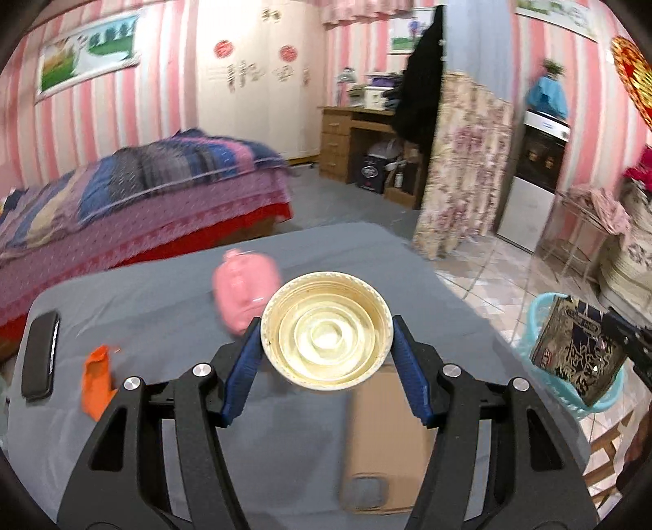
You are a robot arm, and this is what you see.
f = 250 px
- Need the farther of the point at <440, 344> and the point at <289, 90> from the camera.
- The point at <289, 90>
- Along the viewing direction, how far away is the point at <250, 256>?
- 0.25 metres
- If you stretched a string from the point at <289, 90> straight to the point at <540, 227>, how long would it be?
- 2.74 metres
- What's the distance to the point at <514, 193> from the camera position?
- 1.39 metres
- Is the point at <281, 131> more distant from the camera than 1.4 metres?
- Yes
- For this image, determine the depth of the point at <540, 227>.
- 1.32 metres
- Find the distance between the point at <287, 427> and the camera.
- 0.18 metres
